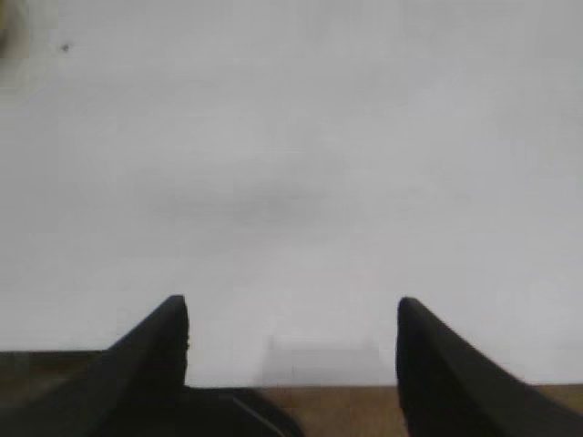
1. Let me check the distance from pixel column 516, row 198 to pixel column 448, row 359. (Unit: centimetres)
Approximately 23.2 cm
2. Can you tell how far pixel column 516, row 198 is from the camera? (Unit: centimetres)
Approximately 29.3 cm
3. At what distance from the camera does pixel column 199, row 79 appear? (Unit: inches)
Approximately 13.0 in
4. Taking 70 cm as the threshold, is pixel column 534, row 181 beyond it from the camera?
No
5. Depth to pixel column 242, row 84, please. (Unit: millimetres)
Approximately 328 mm
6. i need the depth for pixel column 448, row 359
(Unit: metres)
Approximately 0.090 m
